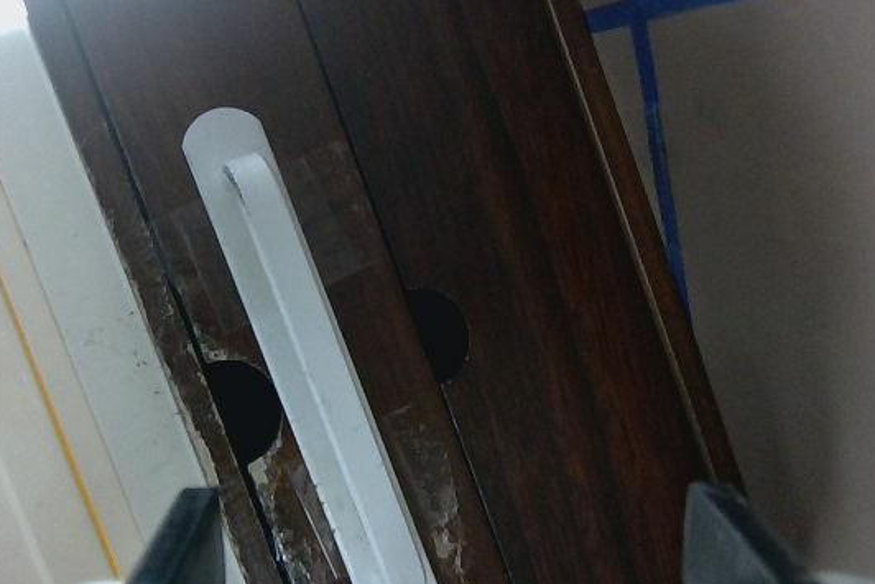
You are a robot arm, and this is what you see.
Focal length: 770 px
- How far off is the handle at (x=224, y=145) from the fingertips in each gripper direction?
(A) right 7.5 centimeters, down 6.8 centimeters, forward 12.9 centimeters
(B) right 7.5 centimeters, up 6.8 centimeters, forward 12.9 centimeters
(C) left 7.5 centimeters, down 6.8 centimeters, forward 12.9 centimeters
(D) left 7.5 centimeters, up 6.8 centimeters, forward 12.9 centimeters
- D
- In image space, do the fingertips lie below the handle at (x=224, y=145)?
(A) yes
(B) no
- A
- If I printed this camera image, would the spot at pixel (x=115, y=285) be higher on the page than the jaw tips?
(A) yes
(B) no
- A
